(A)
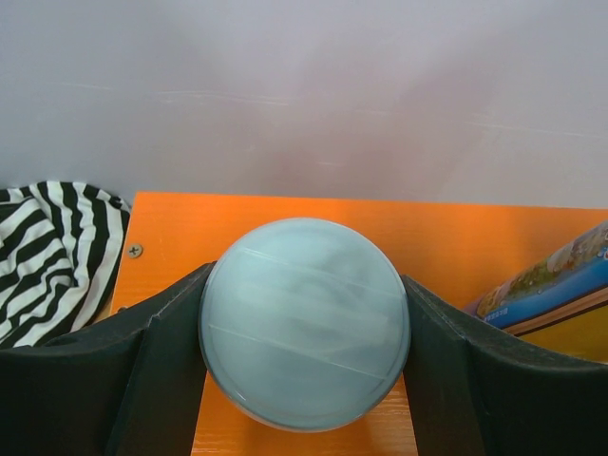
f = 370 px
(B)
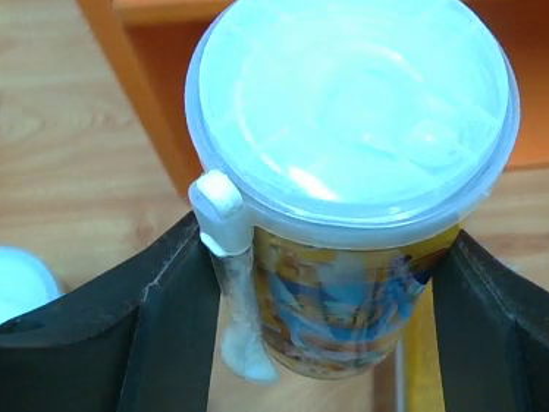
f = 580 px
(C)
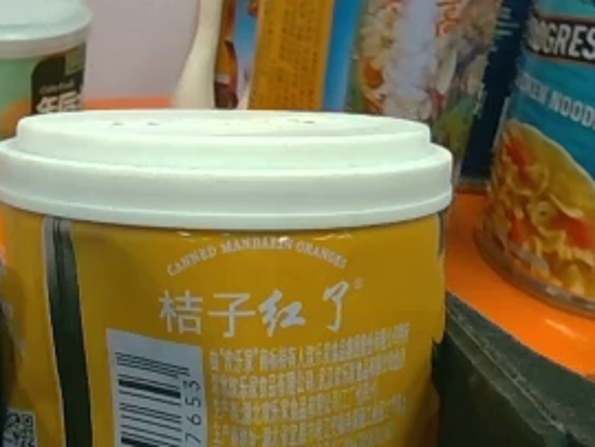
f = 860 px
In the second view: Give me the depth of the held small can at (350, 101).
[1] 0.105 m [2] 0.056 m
[1] 0.105 m
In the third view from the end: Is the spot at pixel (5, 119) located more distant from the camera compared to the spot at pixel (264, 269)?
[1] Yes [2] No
[1] Yes
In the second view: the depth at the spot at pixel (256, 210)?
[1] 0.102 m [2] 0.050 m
[1] 0.102 m
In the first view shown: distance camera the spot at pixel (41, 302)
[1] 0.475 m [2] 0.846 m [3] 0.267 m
[1] 0.475 m
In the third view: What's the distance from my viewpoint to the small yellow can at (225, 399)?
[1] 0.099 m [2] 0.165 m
[1] 0.099 m
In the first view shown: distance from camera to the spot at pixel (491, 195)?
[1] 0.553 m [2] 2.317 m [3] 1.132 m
[1] 0.553 m
